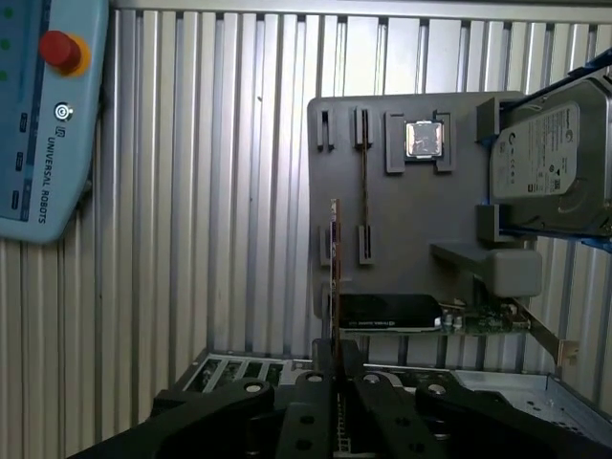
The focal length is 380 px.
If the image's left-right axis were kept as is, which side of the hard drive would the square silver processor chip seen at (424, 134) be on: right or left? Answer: left
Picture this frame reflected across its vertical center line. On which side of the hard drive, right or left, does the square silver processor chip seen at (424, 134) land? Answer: right
